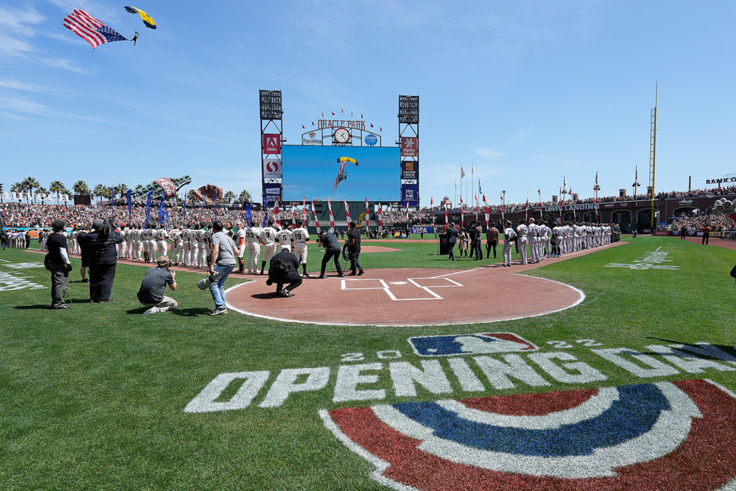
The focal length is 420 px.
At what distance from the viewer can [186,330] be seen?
322 inches

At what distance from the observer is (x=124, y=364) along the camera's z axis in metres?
6.33

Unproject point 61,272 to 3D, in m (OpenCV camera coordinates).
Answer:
(-7.46, 0.68, 10.78)

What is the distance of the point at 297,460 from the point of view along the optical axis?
3628 mm

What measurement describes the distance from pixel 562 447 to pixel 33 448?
4.84 metres

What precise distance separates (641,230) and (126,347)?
8744 centimetres

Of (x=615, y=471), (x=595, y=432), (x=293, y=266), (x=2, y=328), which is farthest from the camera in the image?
(x=293, y=266)

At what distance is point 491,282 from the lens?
14.2 meters

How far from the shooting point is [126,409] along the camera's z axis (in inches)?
189

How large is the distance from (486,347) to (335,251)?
29.6ft

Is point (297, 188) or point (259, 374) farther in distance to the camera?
point (297, 188)

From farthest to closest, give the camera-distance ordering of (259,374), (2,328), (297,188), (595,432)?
(297,188) > (2,328) > (259,374) > (595,432)

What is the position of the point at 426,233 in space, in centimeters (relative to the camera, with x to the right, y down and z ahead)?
(1011, -196, 7132)

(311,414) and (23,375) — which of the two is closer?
(311,414)

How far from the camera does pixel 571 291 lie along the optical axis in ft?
39.1

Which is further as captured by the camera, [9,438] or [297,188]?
[297,188]

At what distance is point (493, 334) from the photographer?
7479mm

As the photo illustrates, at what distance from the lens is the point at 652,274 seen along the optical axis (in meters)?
15.7

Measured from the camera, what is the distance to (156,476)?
11.4ft

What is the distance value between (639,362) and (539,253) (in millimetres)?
17663

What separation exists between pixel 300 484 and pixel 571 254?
29.3m

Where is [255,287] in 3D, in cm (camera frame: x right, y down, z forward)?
(-361, 137, 1390)

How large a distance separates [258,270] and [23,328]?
10.7m
